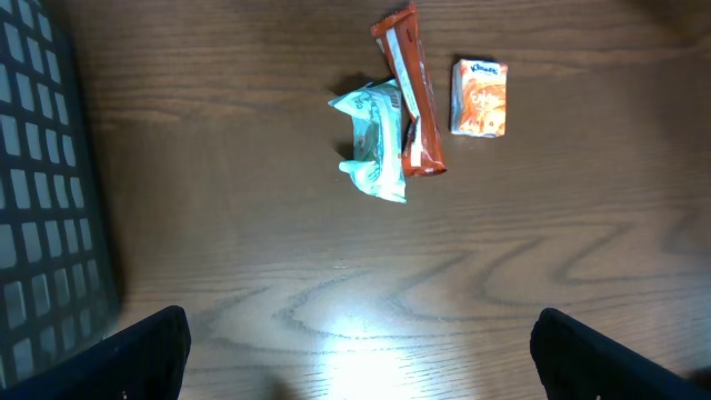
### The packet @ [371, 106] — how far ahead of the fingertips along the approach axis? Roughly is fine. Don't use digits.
twenty-seven centimetres

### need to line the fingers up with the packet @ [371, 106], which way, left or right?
right

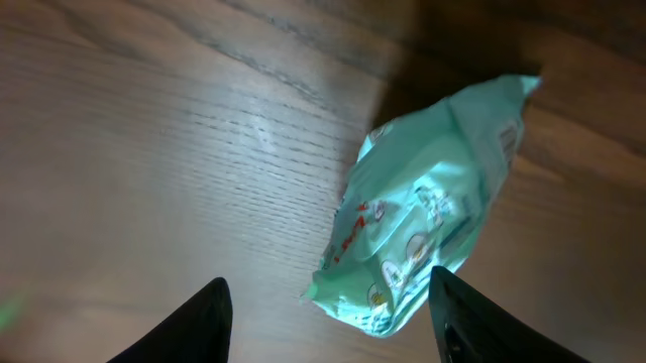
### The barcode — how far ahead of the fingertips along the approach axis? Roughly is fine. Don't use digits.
four centimetres

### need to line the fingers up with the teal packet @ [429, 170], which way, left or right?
right

